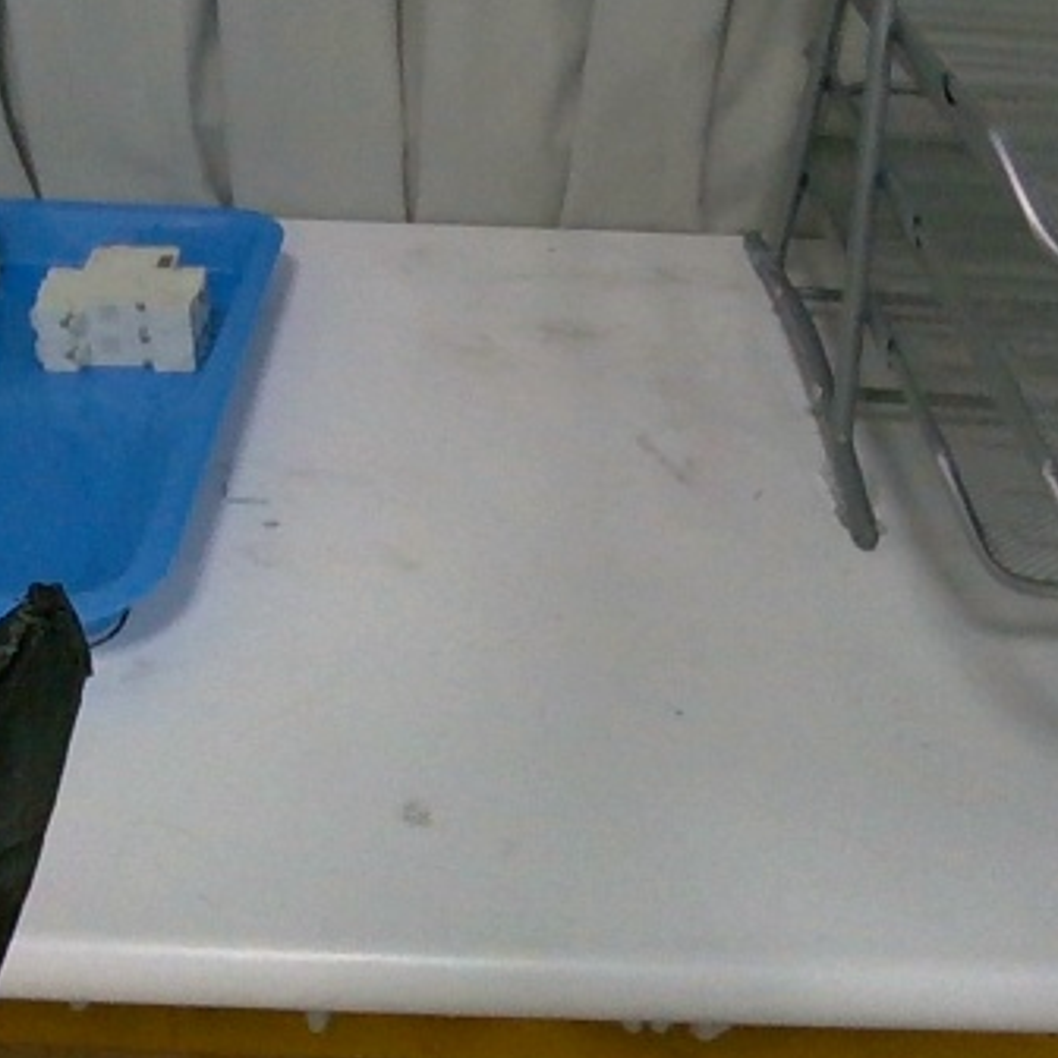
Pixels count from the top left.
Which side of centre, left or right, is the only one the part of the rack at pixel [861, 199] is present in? Right
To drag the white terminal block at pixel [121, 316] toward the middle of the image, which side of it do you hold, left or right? Right
